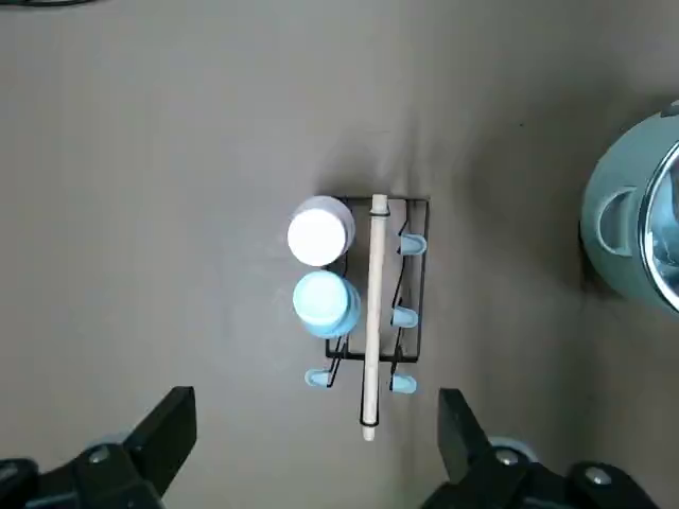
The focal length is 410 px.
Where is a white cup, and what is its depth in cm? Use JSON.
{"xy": [321, 232], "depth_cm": 40.3}
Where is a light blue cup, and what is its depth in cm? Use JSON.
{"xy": [326, 301], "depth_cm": 42.0}
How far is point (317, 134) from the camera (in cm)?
54.4
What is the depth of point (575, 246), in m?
0.546
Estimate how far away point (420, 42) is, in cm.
51.5
